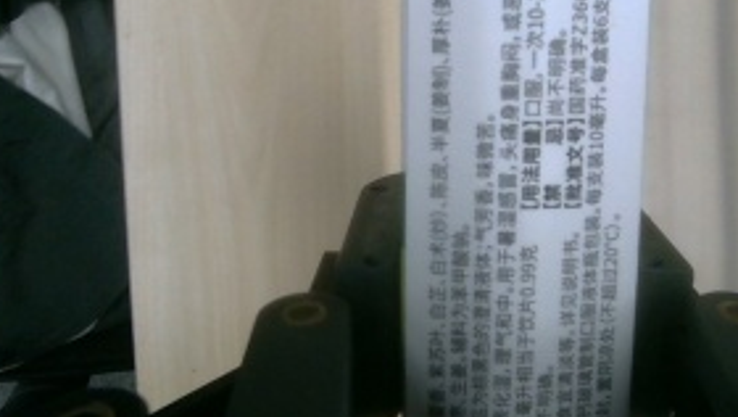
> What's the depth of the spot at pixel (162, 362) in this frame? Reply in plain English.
I'd estimate 307 mm.
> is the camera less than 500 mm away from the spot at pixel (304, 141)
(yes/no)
Yes.
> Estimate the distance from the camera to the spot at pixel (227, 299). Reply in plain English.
It's roughly 301 mm from the lens.
